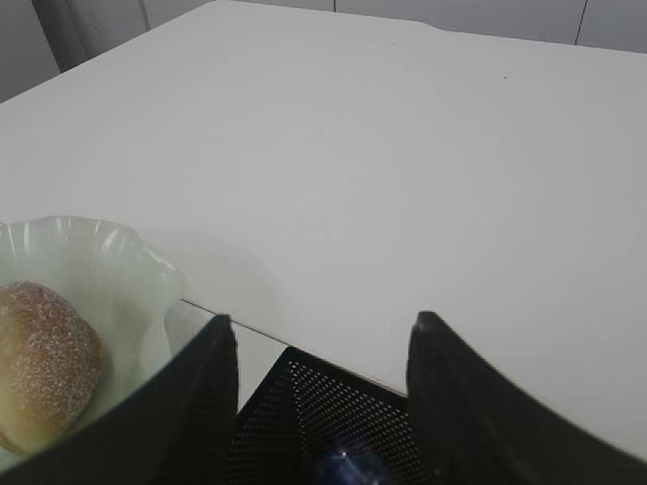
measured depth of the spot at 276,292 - 35.9 cm.
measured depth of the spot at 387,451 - 19.2 cm.
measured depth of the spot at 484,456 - 7.2 cm.
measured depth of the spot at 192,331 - 33.8 cm.
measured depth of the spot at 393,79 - 62.7 cm.
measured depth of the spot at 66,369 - 26.0 cm.
